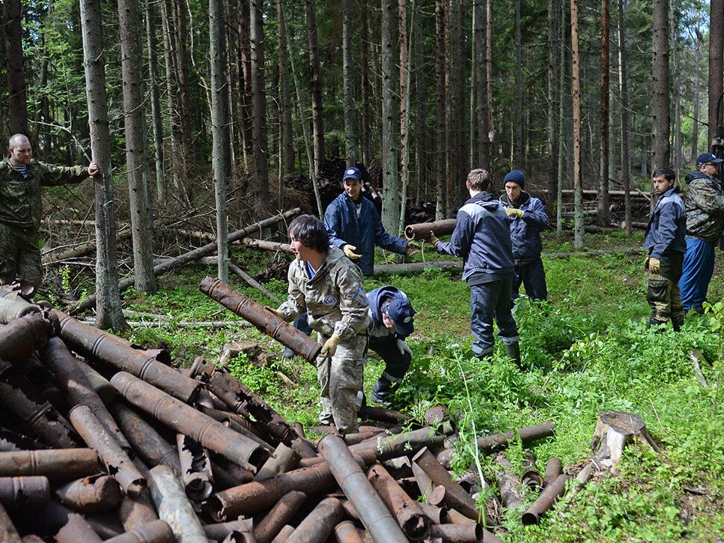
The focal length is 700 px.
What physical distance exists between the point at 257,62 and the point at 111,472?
12.2 m

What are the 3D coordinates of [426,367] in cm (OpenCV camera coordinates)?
(67, 101, 735)

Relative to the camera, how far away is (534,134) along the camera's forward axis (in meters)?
41.6

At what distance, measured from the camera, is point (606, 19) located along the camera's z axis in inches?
679

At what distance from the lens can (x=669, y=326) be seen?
8.64 metres

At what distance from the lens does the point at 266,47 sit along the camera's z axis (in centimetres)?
2919

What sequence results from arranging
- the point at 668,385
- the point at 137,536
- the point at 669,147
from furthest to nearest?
1. the point at 669,147
2. the point at 668,385
3. the point at 137,536

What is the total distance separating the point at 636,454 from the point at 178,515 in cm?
334

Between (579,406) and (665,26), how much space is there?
8.26 meters

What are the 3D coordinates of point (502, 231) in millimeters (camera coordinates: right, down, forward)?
(1555, -446, 7804)

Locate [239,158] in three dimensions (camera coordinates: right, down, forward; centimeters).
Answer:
(-392, -360, 2227)

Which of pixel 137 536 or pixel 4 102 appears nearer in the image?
pixel 137 536

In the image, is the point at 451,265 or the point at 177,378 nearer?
the point at 177,378

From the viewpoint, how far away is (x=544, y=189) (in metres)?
31.9

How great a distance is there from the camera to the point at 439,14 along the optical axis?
1852 cm

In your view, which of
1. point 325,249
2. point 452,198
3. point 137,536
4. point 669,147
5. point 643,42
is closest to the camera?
point 137,536

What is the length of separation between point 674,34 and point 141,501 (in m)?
41.5

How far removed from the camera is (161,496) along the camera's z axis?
401 cm

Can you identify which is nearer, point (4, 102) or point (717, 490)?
point (717, 490)

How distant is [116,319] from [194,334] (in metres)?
1.05

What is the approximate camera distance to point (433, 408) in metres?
6.17

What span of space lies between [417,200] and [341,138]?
5.57 metres

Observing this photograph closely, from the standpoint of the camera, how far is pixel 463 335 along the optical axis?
9997mm
